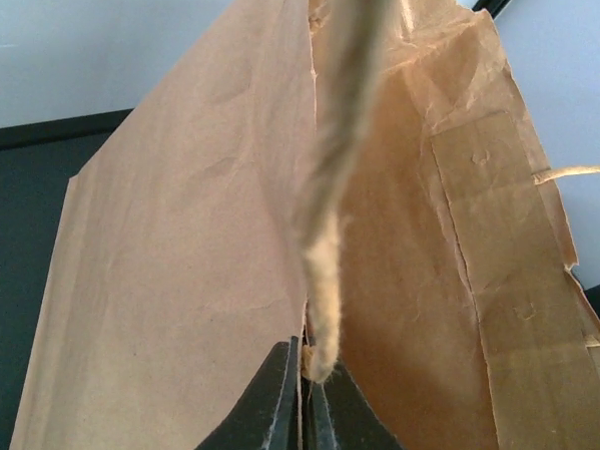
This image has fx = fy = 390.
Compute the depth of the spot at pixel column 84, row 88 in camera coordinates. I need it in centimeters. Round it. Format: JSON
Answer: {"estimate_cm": 39}
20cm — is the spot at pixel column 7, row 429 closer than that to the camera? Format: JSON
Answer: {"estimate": false}
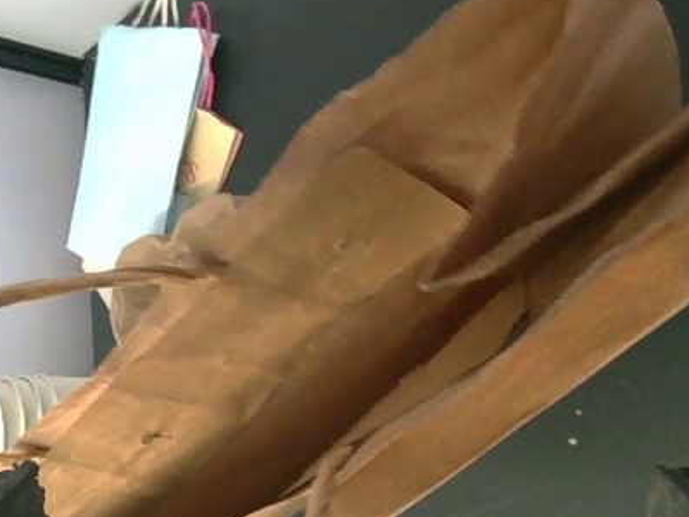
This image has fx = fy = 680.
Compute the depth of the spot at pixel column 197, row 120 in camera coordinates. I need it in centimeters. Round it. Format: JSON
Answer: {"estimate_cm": 65}
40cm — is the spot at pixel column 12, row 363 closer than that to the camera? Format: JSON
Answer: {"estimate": false}
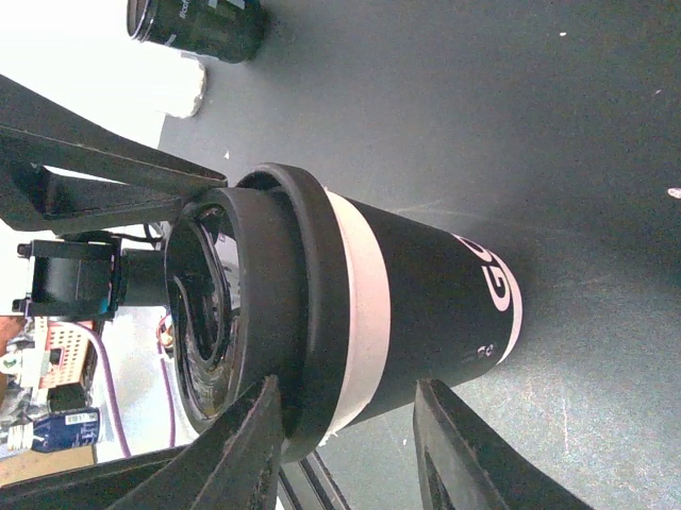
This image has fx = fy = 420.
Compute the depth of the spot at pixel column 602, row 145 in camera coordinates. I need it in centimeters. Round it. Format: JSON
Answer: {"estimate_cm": 15}
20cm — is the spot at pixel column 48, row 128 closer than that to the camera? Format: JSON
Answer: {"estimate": true}
